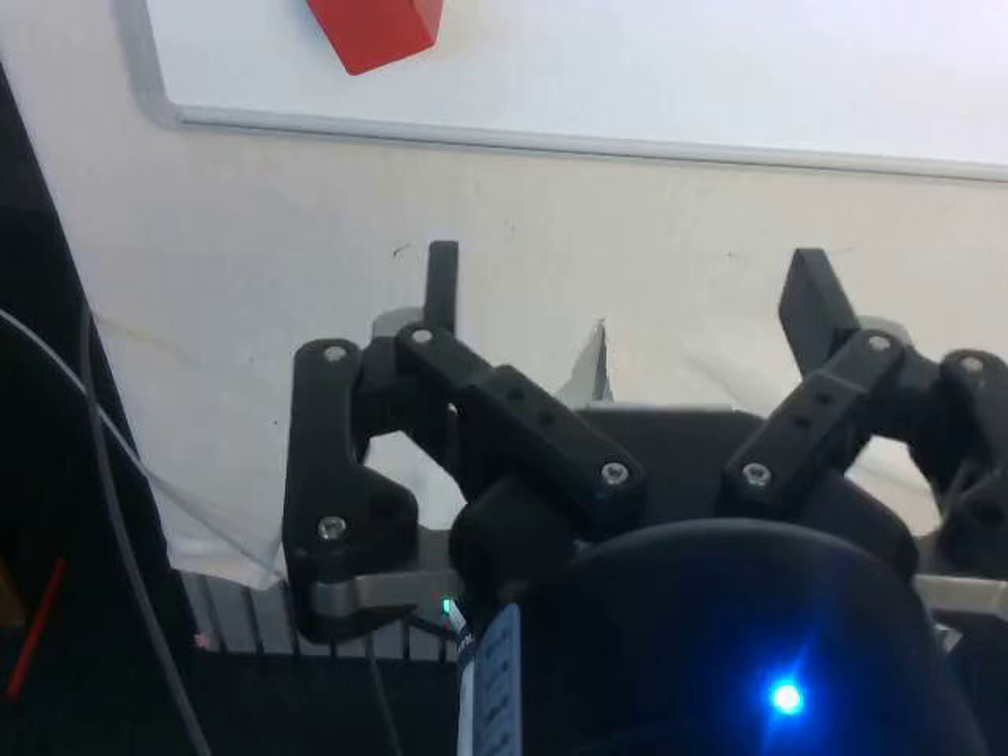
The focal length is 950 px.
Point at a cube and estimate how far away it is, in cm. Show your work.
Position in the image: (380, 32)
Opposite edges: (328, 37), (437, 37)
Size in the image = 437 - 328 = 109 px
Real size ≈ 5.4 cm
Distance from the camera = focal length · real size / size in the image = 950 · 5.4 / 109 = 47.1 cm
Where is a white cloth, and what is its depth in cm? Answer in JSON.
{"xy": [285, 315], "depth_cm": 70.2}
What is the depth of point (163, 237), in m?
0.653
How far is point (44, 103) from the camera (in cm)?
58.1
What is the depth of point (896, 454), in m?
0.792
